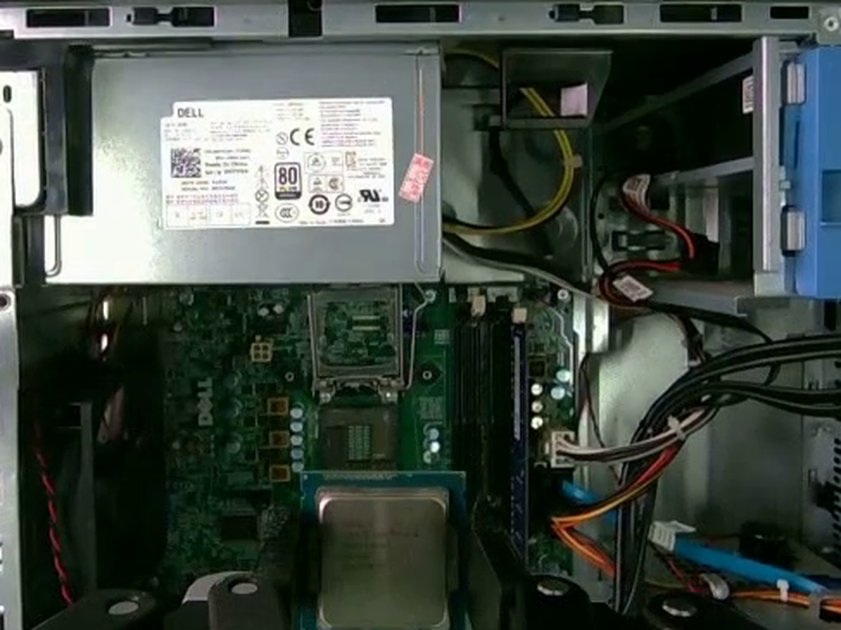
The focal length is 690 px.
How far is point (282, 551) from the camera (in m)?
0.14
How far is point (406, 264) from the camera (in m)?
0.23
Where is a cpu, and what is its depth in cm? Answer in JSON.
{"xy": [382, 551], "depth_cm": 15.2}
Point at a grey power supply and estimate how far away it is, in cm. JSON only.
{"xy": [251, 166], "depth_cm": 22.9}
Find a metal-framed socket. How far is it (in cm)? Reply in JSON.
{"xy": [356, 427], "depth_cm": 37.3}
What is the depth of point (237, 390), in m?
0.37
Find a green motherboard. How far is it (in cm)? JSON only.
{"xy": [235, 416], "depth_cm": 37.3}
